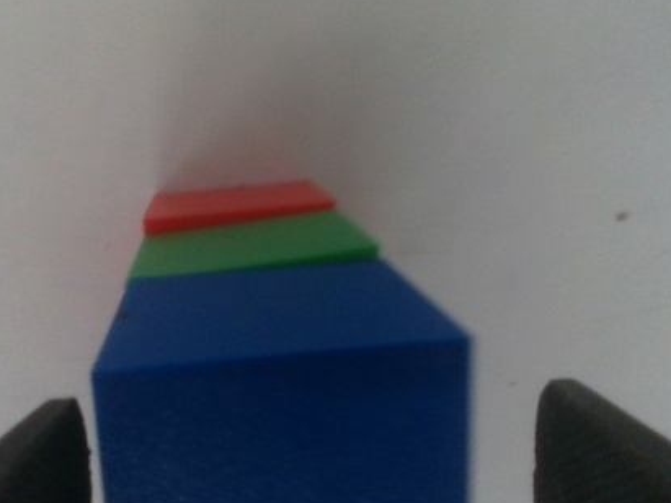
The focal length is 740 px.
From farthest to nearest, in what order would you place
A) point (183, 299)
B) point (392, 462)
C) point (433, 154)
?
point (433, 154) > point (183, 299) > point (392, 462)

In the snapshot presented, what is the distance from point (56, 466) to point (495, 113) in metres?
0.181

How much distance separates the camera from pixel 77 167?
8.65 inches

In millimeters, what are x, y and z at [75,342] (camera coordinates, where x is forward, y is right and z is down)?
(229, -81, 28)

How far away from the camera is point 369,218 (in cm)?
23.9

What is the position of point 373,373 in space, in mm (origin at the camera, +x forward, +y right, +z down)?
(135, 7, 22)

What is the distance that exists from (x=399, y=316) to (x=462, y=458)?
33 millimetres

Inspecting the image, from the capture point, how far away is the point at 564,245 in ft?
0.827

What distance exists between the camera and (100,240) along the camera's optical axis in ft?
0.737

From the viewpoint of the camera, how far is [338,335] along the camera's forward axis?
0.139m

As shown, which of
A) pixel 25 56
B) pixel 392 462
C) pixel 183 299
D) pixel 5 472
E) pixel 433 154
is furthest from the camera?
pixel 433 154

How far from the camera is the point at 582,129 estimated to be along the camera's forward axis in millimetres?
246

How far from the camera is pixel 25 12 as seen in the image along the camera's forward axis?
21.0cm

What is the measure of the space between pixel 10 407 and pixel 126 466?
124 mm

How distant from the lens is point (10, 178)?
0.712ft

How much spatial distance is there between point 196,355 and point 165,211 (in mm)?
93

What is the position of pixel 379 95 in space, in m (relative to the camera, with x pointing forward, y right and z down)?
(0.233, 0.014, -0.049)

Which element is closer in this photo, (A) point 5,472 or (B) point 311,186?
(A) point 5,472

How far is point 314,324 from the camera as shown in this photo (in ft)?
0.472

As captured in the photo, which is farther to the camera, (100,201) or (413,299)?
(100,201)

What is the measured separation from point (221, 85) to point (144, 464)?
131 millimetres

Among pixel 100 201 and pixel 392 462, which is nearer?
pixel 392 462

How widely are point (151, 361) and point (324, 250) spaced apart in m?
0.076
